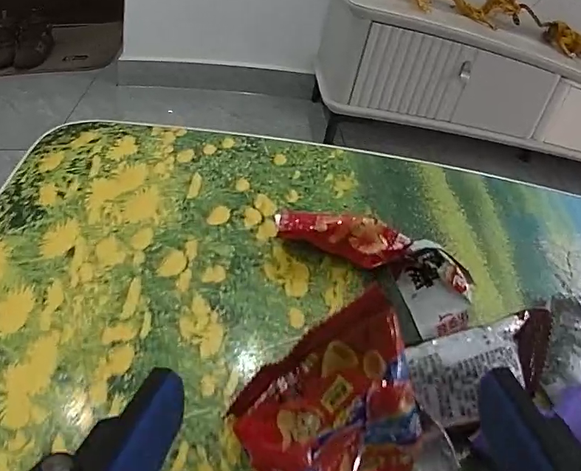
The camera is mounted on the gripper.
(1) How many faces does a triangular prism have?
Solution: A triangular prism has five faces.
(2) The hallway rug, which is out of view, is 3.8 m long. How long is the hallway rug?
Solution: 3.8 m
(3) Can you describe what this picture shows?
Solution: Several crumpled snack wrappers lie on a table with a printed flowery scene, with a low cabinet and a tiled floor behind it.
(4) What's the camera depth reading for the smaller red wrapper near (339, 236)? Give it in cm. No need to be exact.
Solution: 22 cm
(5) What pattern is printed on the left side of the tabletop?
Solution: Yellow flowers on green grass
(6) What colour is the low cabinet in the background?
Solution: The cabinet is white.
